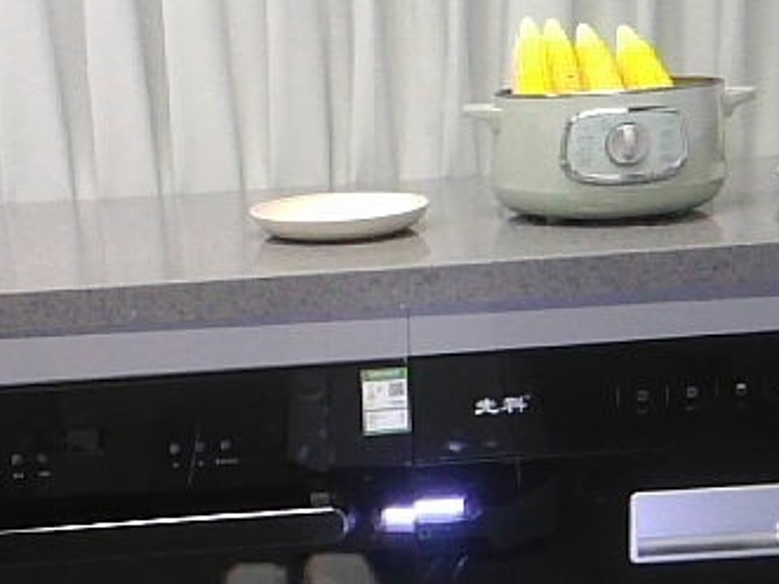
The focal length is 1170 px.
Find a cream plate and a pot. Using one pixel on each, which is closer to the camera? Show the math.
Cream plate: pixel (330, 217), depth: about 130.8 cm
Pot: pixel (596, 154), depth: about 115.3 cm
Comparison: 115.3 < 130.8
Answer: pot
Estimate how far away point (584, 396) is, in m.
1.115
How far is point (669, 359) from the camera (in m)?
1.107
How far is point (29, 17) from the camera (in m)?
1.615
